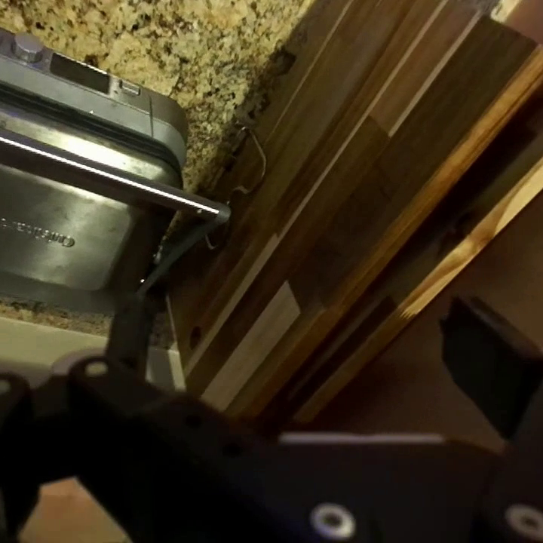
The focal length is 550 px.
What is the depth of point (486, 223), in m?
0.467
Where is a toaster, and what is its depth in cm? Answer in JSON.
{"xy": [27, 157], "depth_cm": 49.4}
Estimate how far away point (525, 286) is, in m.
0.497
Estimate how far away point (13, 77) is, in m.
0.564
